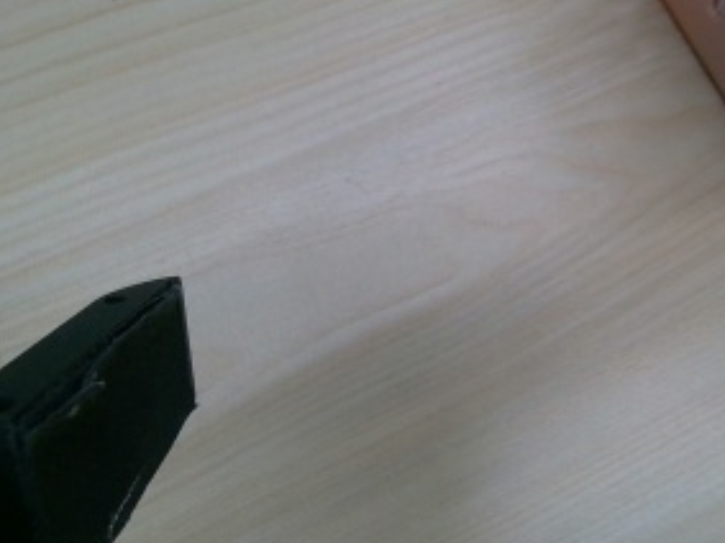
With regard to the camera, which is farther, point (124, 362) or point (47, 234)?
point (47, 234)

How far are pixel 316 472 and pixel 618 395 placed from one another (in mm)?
95

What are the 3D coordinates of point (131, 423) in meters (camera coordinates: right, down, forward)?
(-0.030, 0.020, 0.076)

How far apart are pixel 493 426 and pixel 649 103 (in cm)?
12.5

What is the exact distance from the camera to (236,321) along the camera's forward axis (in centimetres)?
17.8

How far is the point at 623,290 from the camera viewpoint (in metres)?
0.173

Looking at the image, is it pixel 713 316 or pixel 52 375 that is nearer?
pixel 52 375

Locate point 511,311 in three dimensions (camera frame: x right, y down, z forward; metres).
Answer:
(0.047, 0.013, 0.174)

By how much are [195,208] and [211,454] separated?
78mm

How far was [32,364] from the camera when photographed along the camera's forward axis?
0.068m

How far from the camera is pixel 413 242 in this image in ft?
0.594

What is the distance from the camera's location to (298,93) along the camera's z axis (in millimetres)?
196

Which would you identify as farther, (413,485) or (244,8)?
(244,8)

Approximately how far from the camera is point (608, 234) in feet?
0.583

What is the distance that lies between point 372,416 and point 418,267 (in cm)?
4.9

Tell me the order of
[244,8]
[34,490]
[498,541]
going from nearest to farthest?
[34,490], [498,541], [244,8]

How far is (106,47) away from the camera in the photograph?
0.667 feet

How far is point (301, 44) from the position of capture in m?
0.200

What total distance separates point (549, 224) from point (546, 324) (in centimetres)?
3.3

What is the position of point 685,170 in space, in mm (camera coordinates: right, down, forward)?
(111, -35, 181)

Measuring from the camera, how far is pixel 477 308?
175mm

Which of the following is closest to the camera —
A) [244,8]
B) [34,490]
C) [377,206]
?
[34,490]

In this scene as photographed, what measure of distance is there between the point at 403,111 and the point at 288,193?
0.161 ft
